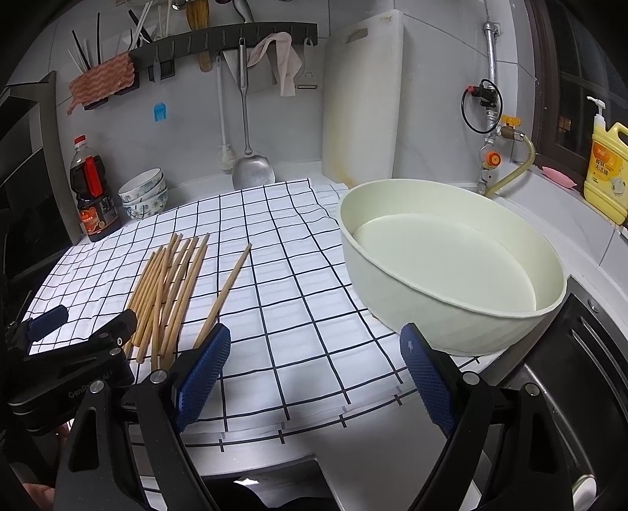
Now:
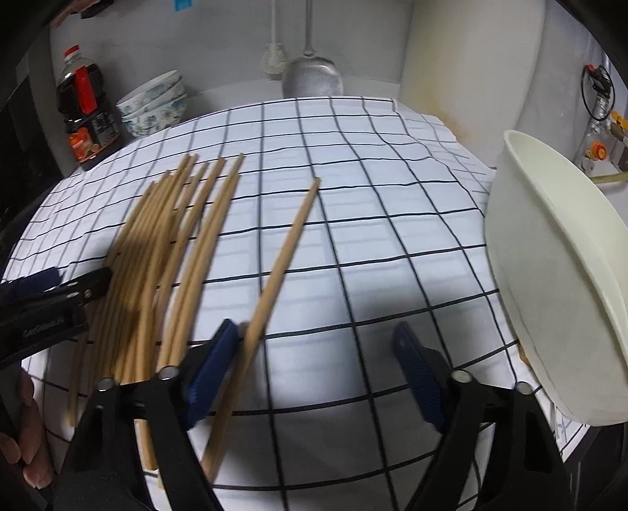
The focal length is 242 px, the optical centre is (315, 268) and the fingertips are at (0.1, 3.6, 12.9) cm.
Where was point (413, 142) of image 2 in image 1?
[318, 208]
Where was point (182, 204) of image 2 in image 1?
[175, 264]
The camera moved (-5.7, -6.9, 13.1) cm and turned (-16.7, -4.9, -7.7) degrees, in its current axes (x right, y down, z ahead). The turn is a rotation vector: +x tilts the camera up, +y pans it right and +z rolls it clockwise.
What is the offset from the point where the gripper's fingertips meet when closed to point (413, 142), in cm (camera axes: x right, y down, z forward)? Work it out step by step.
Same point in image 1: (318, 208)
Lens distortion: too large to triangulate
Depth by eye ≈ 24.2 cm
Right of the camera ≈ 11.6 cm
Down from the camera ≈ -14.9 cm
From the fingertips = (right, down, depth) − fingertips = (11.6, -14.9, 24.2) − (0.1, 3.6, 12.9) = (11.5, -18.5, 11.3) cm
If I closed now, would that point be between the fingertips? no
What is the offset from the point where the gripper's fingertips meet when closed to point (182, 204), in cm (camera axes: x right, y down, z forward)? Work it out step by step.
Same point in image 1: (175, 264)
Lens distortion: too large to triangulate
Depth by eye ≈ 17.9 cm
Right of the camera ≈ -11.3 cm
Down from the camera ≈ -5.4 cm
From the fingertips = (right, down, depth) − fingertips = (-11.3, -5.4, 17.9) − (0.1, 3.6, 12.9) = (-11.4, -9.0, 5.0) cm
If I closed now, would that point be between the fingertips? no
